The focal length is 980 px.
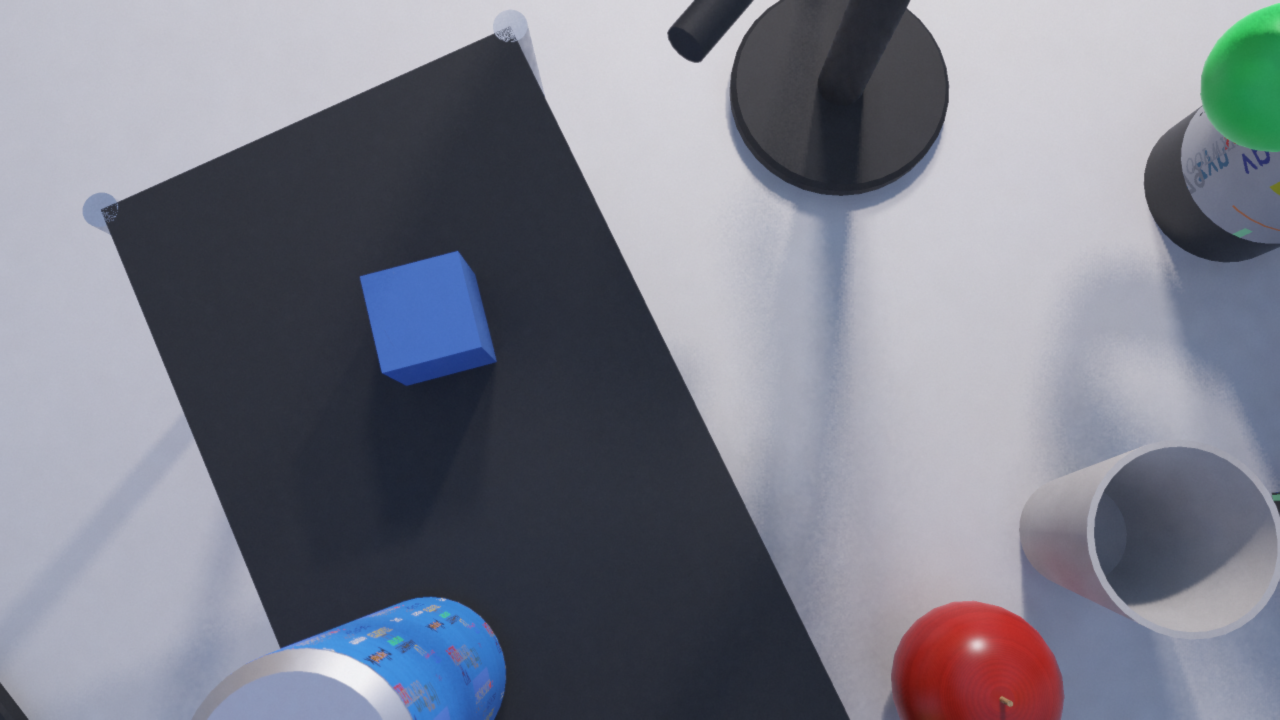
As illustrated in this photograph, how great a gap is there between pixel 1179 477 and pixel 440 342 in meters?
0.358

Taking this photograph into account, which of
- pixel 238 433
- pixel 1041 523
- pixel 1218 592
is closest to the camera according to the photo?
pixel 238 433

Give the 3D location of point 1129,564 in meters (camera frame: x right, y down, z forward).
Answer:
(0.257, 0.107, 0.517)

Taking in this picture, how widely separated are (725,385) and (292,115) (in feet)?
0.968

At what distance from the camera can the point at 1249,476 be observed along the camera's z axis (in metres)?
0.427

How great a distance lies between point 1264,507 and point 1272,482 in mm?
132

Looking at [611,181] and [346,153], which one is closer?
[346,153]

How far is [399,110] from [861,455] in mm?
309

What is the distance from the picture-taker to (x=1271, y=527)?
42.6 cm

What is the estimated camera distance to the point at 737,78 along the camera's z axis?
1.832ft

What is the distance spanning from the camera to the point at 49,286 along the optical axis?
557 millimetres

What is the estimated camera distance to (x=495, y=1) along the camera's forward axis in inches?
22.88

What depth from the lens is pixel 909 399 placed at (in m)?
0.544

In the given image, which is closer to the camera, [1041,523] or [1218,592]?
[1218,592]

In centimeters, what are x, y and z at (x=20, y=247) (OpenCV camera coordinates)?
(-35.3, -6.4, 56.0)

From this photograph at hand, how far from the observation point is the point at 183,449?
0.542 meters

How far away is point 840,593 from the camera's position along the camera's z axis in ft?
1.735
